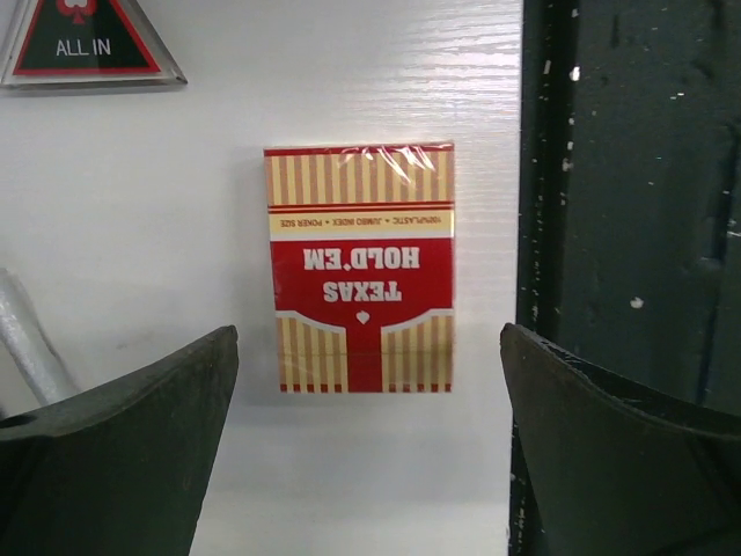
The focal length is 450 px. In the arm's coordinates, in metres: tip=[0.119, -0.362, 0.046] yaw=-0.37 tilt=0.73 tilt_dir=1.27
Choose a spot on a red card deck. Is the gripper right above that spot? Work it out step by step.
Red card deck: pixel (360, 266)
Where the gripper would land: (371, 323)
Offset right in the picture ≈ -0.004 m
Offset up in the picture ≈ 0.020 m
Picture right, in the arm's axes = (cos(yaw), sin(yaw)) = (cos(-0.37), sin(-0.37)) = (0.932, -0.362)
Picture up, in the arm's axes = (-sin(yaw), cos(yaw)) = (0.362, 0.932)
Move = offset right × picture right + offset up × picture up = -0.004 × (0.932, -0.362) + 0.020 × (0.362, 0.932) = (0.004, 0.020) m
Target = tip + move = (0.119, -0.362) + (0.004, 0.020) = (0.123, -0.342) m
Length of the move = √(0.004² + 0.020²) = 0.02040 m
Lined up (within 0.02 m)? 0.02040 ≥ 0.02, so no
